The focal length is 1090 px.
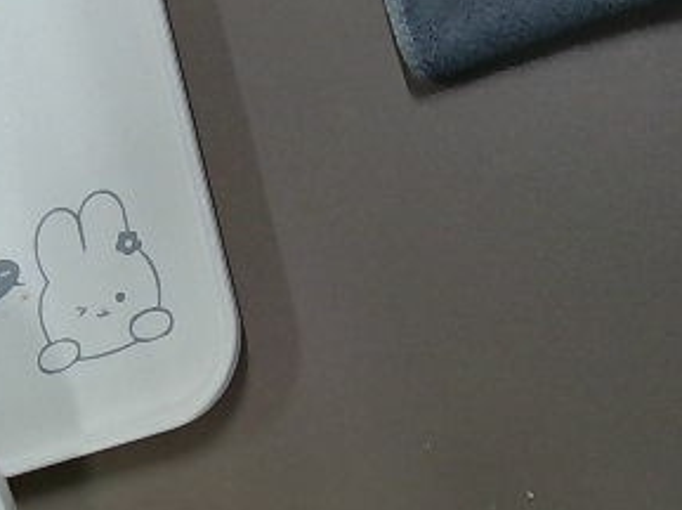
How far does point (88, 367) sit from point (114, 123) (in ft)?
0.310

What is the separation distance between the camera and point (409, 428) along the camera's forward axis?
370mm

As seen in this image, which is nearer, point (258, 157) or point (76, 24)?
point (258, 157)

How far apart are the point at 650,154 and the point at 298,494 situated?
16.5 cm

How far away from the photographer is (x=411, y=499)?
36.6 centimetres

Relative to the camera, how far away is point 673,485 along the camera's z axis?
1.115 feet

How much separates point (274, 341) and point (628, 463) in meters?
0.129

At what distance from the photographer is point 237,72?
414 mm

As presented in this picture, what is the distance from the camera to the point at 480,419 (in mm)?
363

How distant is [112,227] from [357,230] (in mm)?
98

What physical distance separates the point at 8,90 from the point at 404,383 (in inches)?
8.05

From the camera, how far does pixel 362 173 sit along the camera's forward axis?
0.391 meters

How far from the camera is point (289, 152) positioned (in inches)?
15.82

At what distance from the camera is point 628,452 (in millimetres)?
346

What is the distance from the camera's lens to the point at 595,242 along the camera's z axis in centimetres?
36.1

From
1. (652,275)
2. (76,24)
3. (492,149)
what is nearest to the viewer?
(652,275)

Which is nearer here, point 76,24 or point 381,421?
point 381,421

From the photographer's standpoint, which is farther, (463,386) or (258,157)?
(258,157)

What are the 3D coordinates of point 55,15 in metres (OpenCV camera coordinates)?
(-0.114, -0.095, 0.443)

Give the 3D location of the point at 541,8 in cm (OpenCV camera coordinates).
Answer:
(6.6, -8.0, 36.9)

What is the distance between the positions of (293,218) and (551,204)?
0.300 ft

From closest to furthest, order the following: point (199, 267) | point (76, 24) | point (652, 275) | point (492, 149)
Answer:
point (652, 275)
point (492, 149)
point (199, 267)
point (76, 24)

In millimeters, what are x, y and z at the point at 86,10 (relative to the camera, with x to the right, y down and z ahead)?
(-101, -96, 439)
